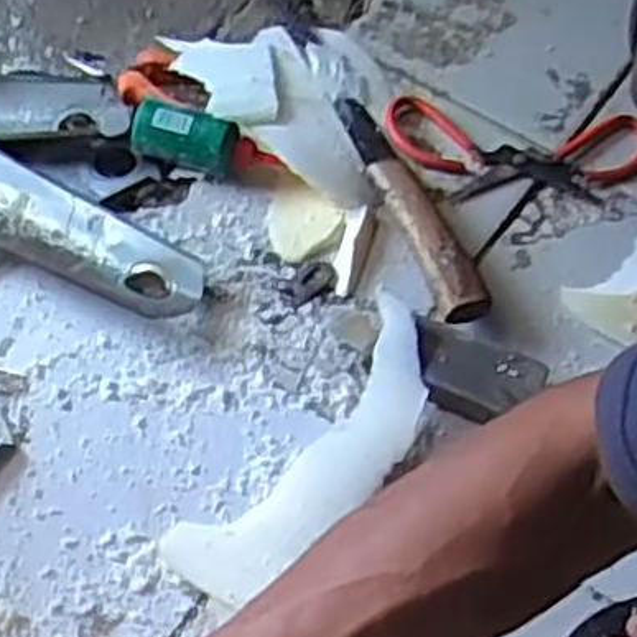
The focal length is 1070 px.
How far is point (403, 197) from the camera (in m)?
0.766
